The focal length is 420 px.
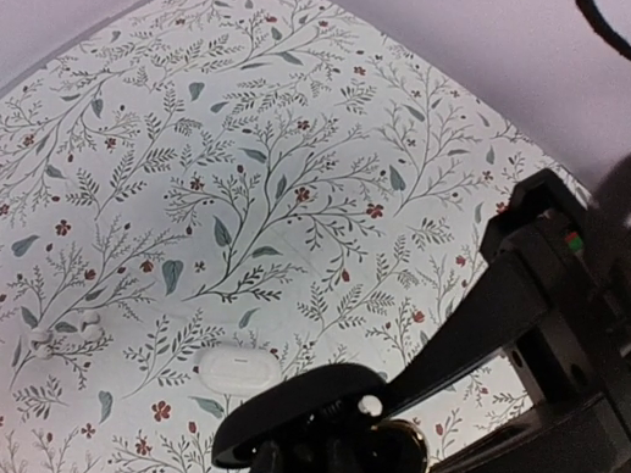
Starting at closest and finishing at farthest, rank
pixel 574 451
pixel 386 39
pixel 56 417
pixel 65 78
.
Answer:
1. pixel 574 451
2. pixel 56 417
3. pixel 65 78
4. pixel 386 39

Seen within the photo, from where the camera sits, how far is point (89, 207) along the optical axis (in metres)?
0.370

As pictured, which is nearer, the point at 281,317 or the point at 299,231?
the point at 281,317

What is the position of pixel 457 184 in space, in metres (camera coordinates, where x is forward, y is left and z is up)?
(0.458, -0.163, 0.060)

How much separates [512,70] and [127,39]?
53.1 cm

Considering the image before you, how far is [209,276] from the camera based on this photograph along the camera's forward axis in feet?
1.195

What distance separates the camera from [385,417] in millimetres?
106

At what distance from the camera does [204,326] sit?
1.129 ft

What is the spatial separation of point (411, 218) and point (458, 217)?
57 mm

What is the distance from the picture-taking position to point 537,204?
0.115 metres

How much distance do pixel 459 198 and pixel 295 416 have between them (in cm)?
40.1

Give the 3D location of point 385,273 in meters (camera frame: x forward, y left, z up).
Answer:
(0.395, -0.067, -0.036)

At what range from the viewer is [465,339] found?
105mm

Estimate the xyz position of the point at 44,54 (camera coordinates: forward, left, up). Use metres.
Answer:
(0.445, 0.364, 0.250)

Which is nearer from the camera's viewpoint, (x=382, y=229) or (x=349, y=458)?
(x=349, y=458)

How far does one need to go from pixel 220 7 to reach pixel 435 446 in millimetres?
605

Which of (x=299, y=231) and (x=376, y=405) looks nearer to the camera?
(x=376, y=405)

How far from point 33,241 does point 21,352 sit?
11.0 centimetres

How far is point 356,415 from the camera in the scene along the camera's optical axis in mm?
102

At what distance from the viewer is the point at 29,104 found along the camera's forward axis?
1.343 feet

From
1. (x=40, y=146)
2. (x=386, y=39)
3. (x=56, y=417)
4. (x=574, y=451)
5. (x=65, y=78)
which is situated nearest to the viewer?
(x=574, y=451)

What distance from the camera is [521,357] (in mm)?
135

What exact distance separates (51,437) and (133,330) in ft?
0.405
